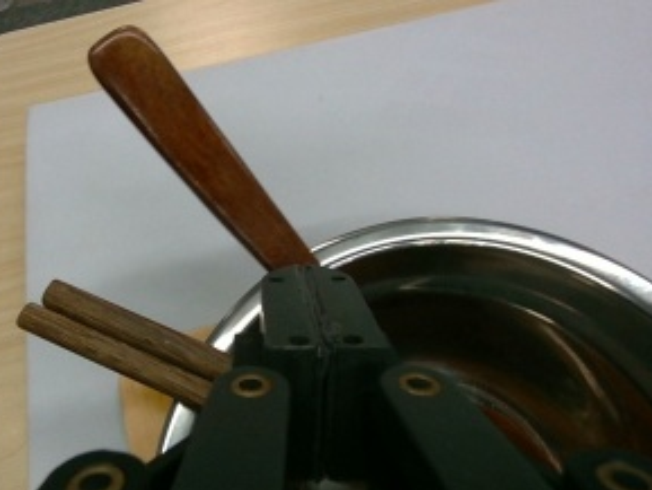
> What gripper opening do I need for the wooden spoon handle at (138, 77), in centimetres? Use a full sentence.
To fit around the wooden spoon handle at (138, 77), the fingers should spread 1.4 cm.
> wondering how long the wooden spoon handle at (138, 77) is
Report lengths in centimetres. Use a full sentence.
The longest measurement of the wooden spoon handle at (138, 77) is around 6.8 cm.
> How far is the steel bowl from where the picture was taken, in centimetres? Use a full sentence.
The picture puts the steel bowl at a depth of 12.6 cm.
